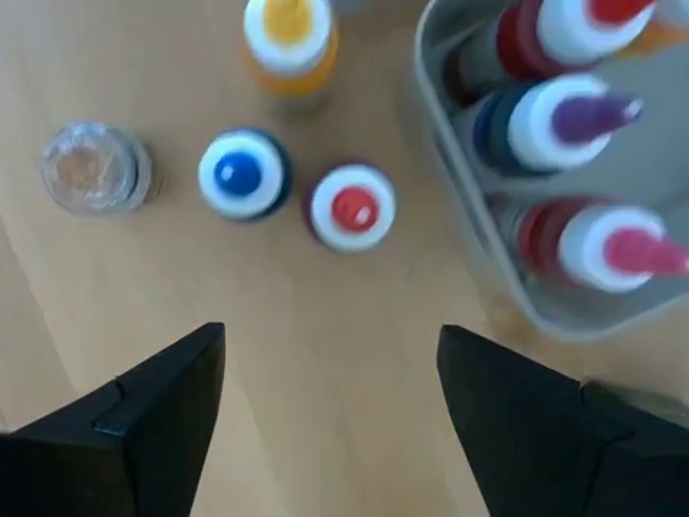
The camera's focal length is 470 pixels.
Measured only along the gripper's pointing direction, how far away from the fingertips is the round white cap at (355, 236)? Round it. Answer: 2 in
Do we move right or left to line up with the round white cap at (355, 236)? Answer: right
